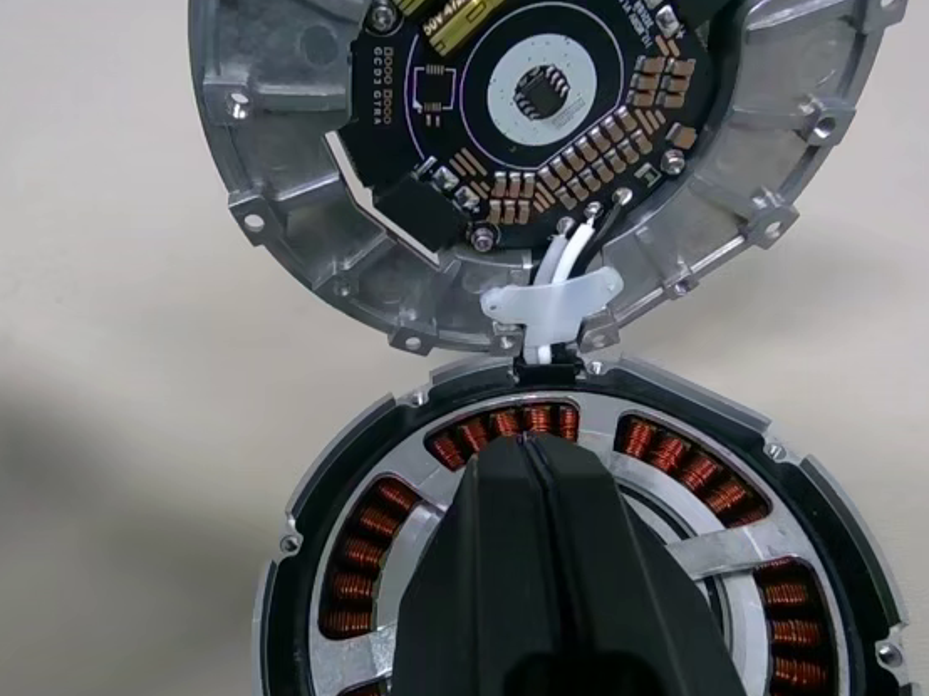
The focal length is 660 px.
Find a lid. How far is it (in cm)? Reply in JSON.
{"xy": [410, 133], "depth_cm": 9.5}
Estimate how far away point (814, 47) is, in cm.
9.0
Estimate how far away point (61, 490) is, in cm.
14.3
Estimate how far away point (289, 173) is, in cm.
9.4
